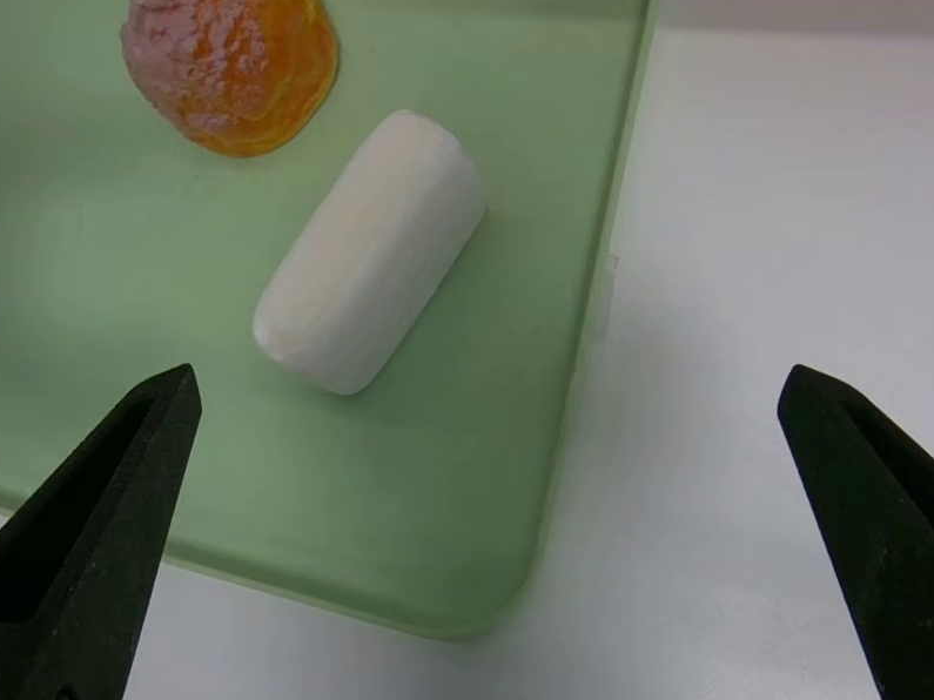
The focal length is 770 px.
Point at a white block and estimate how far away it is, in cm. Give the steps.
Location: (354, 282)
Endpoints: (295, 371), (452, 135)
Span in the image = √((452 − 295)² + (371 − 135)²) = 283 px
Real span ≈ 8.3 cm
Depth = focal length × real span ÷ span in the image = 770 × 8.3 ÷ 283 = 22.6 cm
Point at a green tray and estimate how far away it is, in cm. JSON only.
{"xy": [25, 256], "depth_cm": 32.9}
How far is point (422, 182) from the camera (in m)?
0.221
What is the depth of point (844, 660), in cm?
23.0
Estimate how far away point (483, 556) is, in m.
0.262
